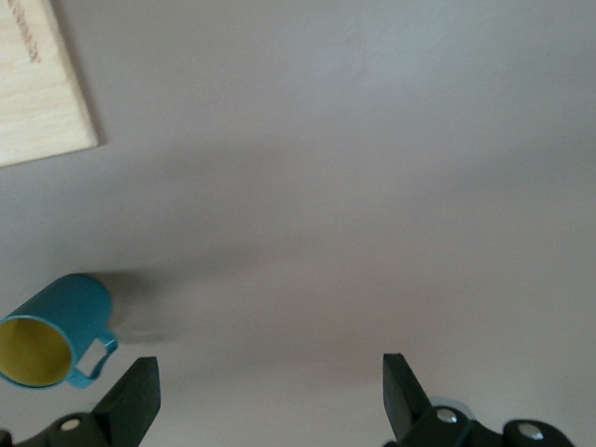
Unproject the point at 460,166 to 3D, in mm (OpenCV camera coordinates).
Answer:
(176, -62, 413)

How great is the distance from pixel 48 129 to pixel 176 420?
1.263 ft

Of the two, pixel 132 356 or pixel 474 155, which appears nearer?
pixel 474 155

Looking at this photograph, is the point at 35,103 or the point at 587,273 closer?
the point at 35,103

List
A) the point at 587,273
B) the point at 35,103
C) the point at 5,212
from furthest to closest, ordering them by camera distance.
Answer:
the point at 587,273 → the point at 5,212 → the point at 35,103

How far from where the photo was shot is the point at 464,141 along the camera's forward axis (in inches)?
15.95

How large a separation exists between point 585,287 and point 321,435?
1.263 feet

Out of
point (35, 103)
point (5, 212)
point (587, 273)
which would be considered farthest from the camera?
point (587, 273)

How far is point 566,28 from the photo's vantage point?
0.38m

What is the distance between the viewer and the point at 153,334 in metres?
0.46

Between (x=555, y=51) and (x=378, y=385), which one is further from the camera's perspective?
(x=378, y=385)

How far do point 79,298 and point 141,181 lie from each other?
0.455 feet

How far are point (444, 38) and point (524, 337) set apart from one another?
1.219 ft

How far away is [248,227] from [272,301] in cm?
9.5

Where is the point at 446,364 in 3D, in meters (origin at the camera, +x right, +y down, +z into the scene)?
(0.191, 0.182, 0.487)

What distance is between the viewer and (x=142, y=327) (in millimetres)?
457

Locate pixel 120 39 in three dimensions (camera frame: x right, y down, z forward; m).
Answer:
(-0.172, -0.178, 0.365)

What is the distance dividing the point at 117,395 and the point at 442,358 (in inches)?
17.89

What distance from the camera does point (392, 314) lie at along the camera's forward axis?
464mm

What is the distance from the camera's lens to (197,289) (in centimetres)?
44.5

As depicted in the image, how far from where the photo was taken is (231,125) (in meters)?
0.39

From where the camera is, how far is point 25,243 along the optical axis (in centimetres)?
42.1

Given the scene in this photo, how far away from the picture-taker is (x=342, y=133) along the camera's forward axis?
0.40 meters
